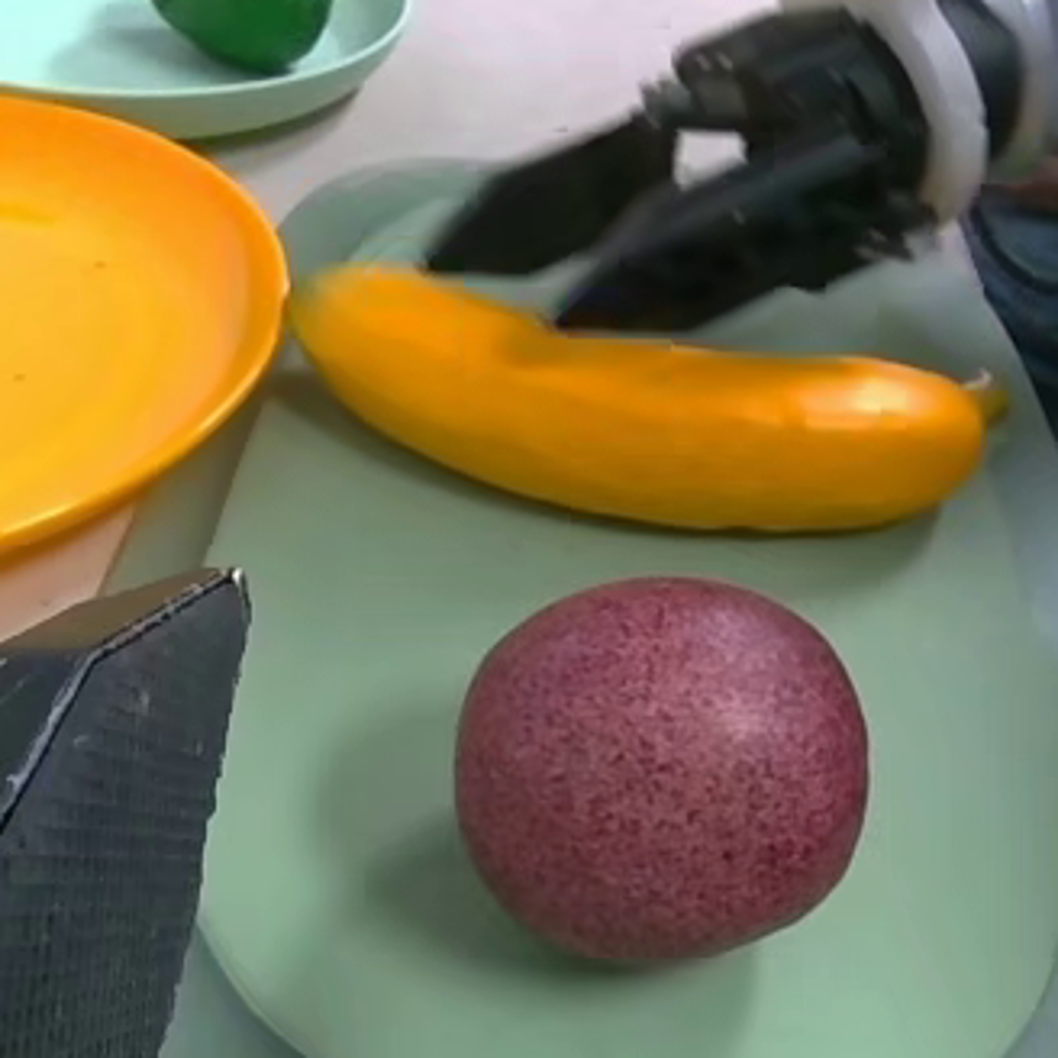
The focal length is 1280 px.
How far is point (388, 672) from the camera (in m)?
0.24
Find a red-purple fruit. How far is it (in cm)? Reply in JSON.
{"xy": [666, 737], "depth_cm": 17.1}
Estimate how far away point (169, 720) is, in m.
0.09
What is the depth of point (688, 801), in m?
0.17
